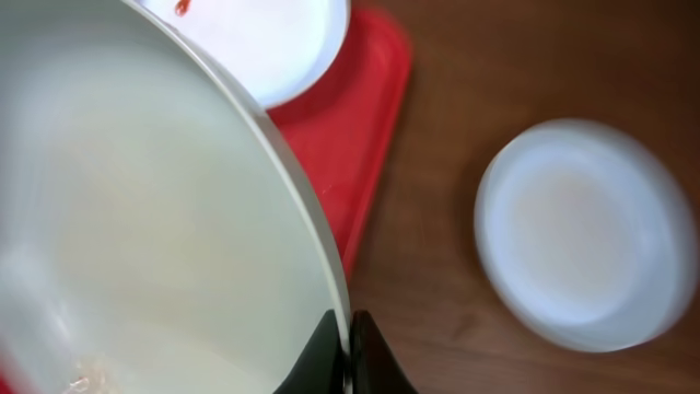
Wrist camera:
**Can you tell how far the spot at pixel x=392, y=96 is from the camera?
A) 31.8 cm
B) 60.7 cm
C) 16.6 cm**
A) 31.8 cm

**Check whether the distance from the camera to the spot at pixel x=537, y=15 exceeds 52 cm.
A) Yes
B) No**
B) No

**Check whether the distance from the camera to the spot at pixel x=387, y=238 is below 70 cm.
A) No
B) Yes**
B) Yes

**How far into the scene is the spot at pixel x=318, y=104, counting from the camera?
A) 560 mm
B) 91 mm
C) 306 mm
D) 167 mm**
C) 306 mm

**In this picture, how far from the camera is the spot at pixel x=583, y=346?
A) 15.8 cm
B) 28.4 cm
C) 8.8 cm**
B) 28.4 cm

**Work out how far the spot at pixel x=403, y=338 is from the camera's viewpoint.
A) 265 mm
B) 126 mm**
A) 265 mm

